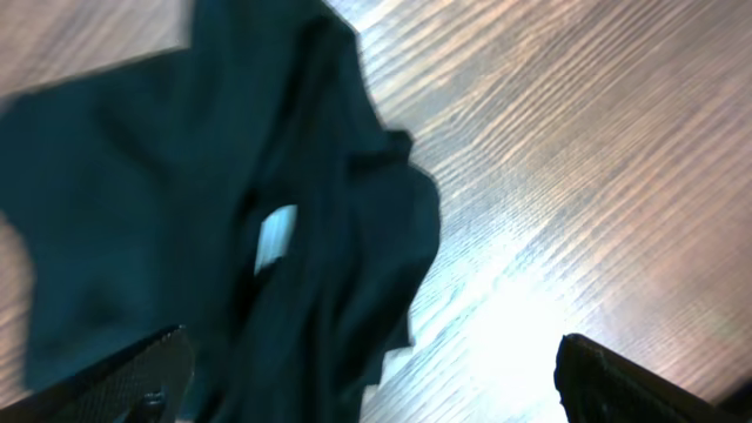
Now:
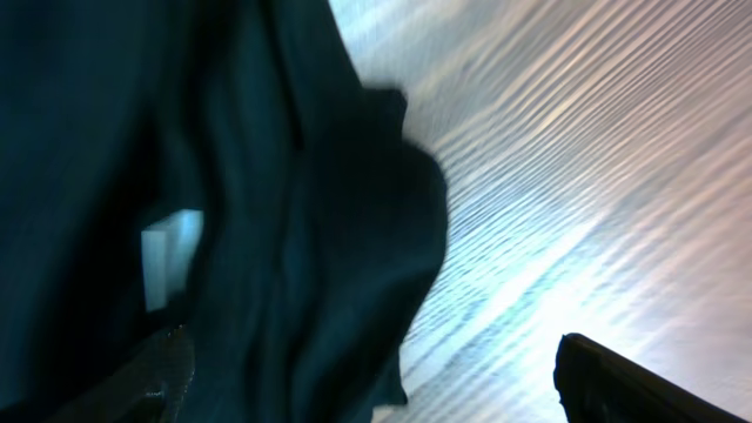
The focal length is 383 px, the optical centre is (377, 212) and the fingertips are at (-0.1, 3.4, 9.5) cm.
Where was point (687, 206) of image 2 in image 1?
[603, 216]
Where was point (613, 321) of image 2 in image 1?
[558, 300]
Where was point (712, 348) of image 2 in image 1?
[628, 320]
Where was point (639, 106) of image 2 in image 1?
[565, 148]
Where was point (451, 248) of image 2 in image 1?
[442, 244]
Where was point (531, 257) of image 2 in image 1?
[497, 252]
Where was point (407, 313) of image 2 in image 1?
[413, 287]
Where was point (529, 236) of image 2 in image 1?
[495, 236]
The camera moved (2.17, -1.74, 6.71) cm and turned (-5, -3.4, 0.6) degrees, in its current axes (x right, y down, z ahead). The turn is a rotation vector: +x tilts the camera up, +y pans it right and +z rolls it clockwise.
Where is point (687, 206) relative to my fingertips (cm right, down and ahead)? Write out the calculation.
Match in image 1: (603, 216)
Lens distortion: small
Without the rotation = (603, 216) rotated by (5, 3.4, -0.6) degrees = (635, 179)
Disparity in x = 635 − 687 = -52 px
Pixels from centre = 635 − 377 = 258 px
Depth = (focal length × move right − pixels from centre × move ahead) / disparity = (383 × 2.17 − 258 × 6.71) / (-52) = (831.11 − 1731.18) / (-52) = -900.07 / (-52) = 17.3 cm
Right of the camera ≈ 14.2 cm
Down from the camera ≈ -0.3 cm
Offset = (right, down, depth) − fingertips = (14.2, -0.3, 17.3) − (-0.1, 3.4, 9.5) = (14.3, -3.7, 7.8) cm
If I closed now, would that point be between the fingertips? no
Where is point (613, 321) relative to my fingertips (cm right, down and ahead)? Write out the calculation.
Match in image 1: (558, 300)
Lens distortion: small
Without the rotation = (558, 300) rotated by (5, 3.4, -0.6) degrees = (584, 265)
Disparity in y = 265 − 321 = -56 px
Pixels from centre = 265 − 212 = 53 px
Depth = (focal length × move down − pixels from centre × move ahead) / disparity = (383 × (-1.74) − 53 × 6.71) / (-56) = (-666.42 − 355.63) / (-56) = -1022.05 / (-56) = 18.3 cm
Right of the camera ≈ 11.5 cm
Down from the camera ≈ 5.2 cm
Offset = (right, down, depth) − fingertips = (11.5, 5.2, 18.3) − (-0.1, 3.4, 9.5) = (11.6, 1.8, 8.8) cm
If I closed now, would that point be between the fingertips? no
